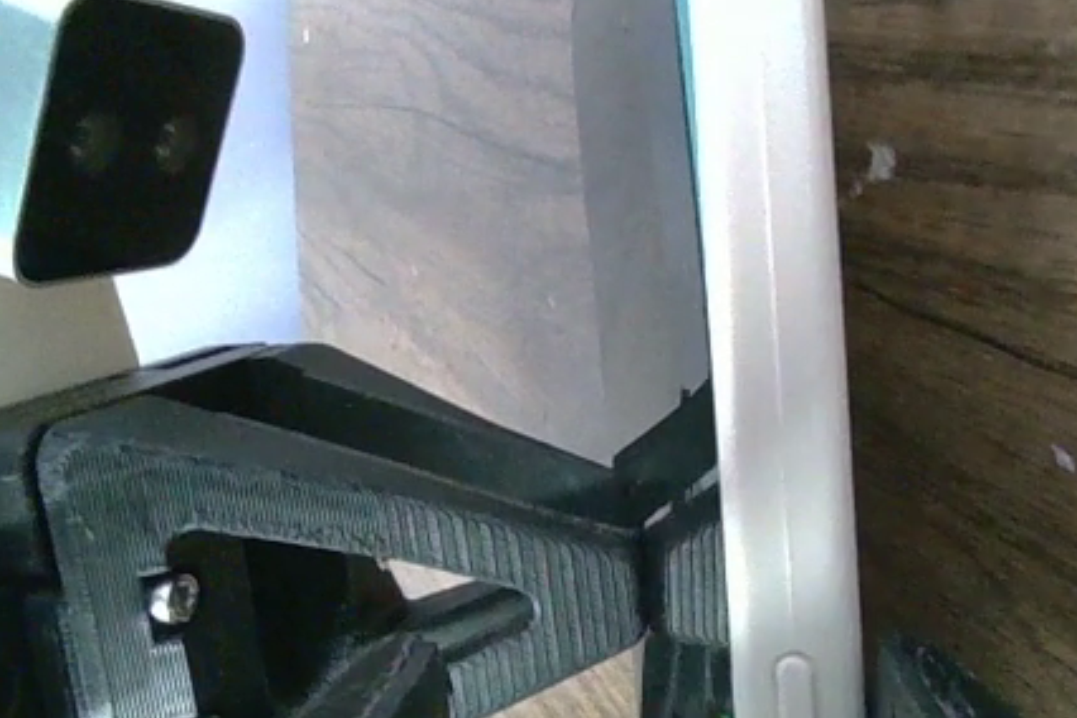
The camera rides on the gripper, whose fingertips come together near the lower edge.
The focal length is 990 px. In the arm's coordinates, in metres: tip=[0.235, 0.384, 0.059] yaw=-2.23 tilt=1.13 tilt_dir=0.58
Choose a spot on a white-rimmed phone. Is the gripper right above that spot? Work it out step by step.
White-rimmed phone: at (699, 16)
Going straight down, the gripper lands at: (988, 613)
Offset right in the picture ≈ 0.005 m, ignoring height (the point only appears left of the landing spot because of the viewpoint)
Offset up in the picture ≈ 0.062 m
Picture right, in the arm's axes = (cos(yaw), sin(yaw)) = (cos(-2.23), sin(-2.23)) = (-0.612, -0.790)
Picture up, in the arm's axes = (-sin(yaw), cos(yaw)) = (0.790, -0.612)
Move = offset right × picture right + offset up × picture up = 0.005 × (-0.612, -0.790) + 0.062 × (0.790, -0.612) = (0.046, -0.042) m
Target = tip + move = (0.235, 0.384) + (0.046, -0.042) = (0.281, 0.342) m
Length of the move = √(0.046² + (-0.042)²) = 0.062 m
Lined up (within 0.02 m)? 0.062 ≥ 0.02, so no
